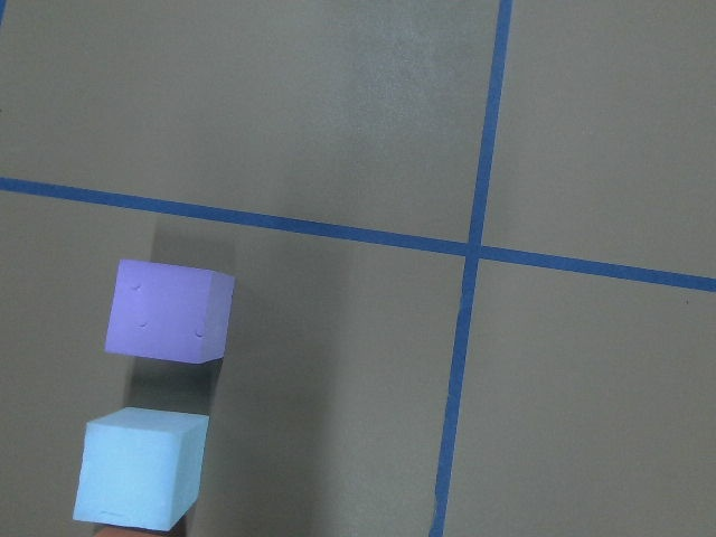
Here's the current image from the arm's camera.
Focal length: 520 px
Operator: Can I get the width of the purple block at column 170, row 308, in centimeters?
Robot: Roughly 7.7 centimeters
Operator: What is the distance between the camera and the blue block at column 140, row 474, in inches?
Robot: Roughly 12.6 inches
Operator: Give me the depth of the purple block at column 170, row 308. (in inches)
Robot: Roughly 13.0 inches
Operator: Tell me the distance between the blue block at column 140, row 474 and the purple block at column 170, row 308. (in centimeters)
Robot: Roughly 10.4 centimeters
